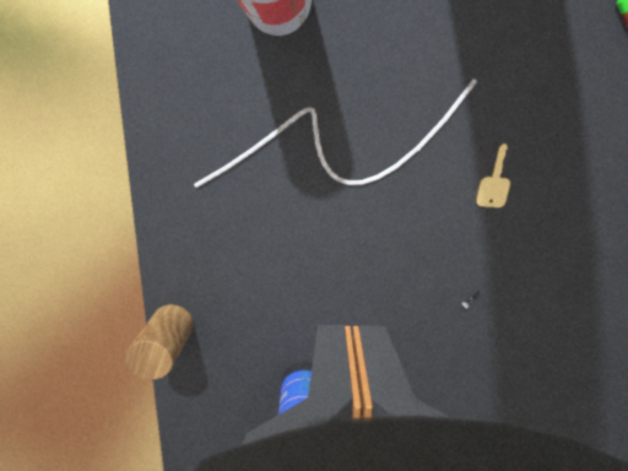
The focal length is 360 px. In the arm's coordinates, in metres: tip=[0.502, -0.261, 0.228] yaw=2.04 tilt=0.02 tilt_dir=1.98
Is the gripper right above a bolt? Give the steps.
Bolt: pixel (470, 299)
Spot straight below the gripper: (323, 183)
Error right in the image ≈ 0.153 m
Error up in the image ≈ -0.118 m
Image right, in the arm's axes = (cos(yaw), sin(yaw)) = (cos(2.04), sin(2.04)) = (-0.452, 0.892)
Image up, in the arm's axes = (-sin(yaw), cos(yaw)) = (-0.892, -0.452)
Move = error right · image right + error up · image up = 0.153 · (-0.452, 0.892) + (-0.118) · (-0.892, -0.452) = (0.036, 0.190) m
New position = tip + move = (0.502, -0.261) + (0.036, 0.190) = (0.538, -0.071) m
Length of the move = √(0.036² + 0.190²) = 0.193 m
Lined up (within 0.02 m)? 0.193 ≥ 0.02, so no
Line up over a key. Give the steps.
Key: pixel (493, 184)
Spot straight below the gripper: (323, 183)
Error right in the image ≈ 0.157 m
Error up in the image ≈ 0.001 m
Image right, in the arm's axes = (cos(yaw), sin(yaw)) = (cos(2.04), sin(2.04)) = (-0.452, 0.892)
Image up, in the arm's axes = (-sin(yaw), cos(yaw)) = (-0.892, -0.452)
Move = error right · image right + error up · image up = 0.157 · (-0.452, 0.892) + 0.001 · (-0.892, -0.452) = (-0.072, 0.140) m
New position = tip + move = (0.502, -0.261) + (-0.072, 0.140) = (0.430, -0.121) m
Length of the move = √((-0.072)² + 0.140²) = 0.157 m
Already lined up (within 0.02 m)? 0.157 ≥ 0.02, so no
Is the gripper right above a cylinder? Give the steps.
Cylinder: pixel (160, 342)
Spot straight below the gripper: (323, 183)
Error right in the image ≈ -0.144 m
Error up in the image ≈ -0.131 m
Image right, in the arm's axes = (cos(yaw), sin(yaw)) = (cos(2.04), sin(2.04)) = (-0.452, 0.892)
Image up, in the arm's axes = (-sin(yaw), cos(yaw)) = (-0.892, -0.452)
Move = error right · image right + error up · image up = -0.144 · (-0.452, 0.892) + (-0.131) · (-0.892, -0.452) = (0.182, -0.069) m
New position = tip + move = (0.502, -0.261) + (0.182, -0.069) = (0.684, -0.330) m
Length of the move = √(0.182² + (-0.069)²) = 0.195 m
Lined up (within 0.02 m)? 0.195 ≥ 0.02, so no
